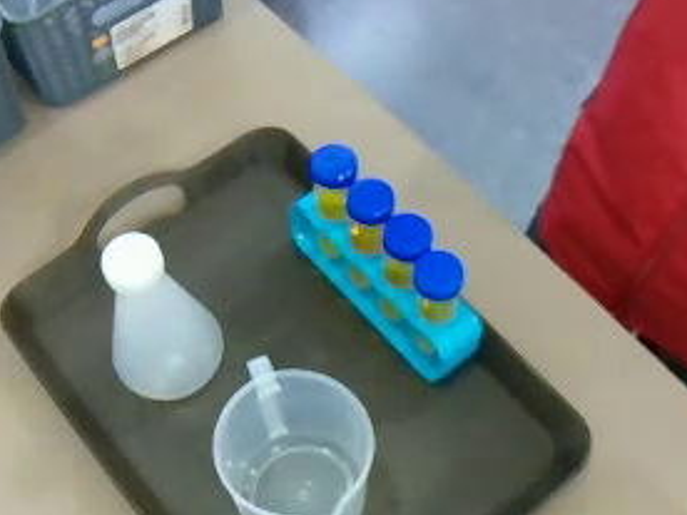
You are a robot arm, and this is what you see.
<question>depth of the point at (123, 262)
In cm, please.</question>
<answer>56.0 cm</answer>
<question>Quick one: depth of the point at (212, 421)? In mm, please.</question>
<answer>651 mm</answer>
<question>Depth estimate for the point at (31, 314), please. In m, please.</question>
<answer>0.695 m</answer>
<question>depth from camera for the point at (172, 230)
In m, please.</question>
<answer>0.743 m</answer>
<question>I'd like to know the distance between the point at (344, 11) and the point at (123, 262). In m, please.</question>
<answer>1.739 m</answer>
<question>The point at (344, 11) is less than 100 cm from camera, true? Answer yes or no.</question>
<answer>no</answer>
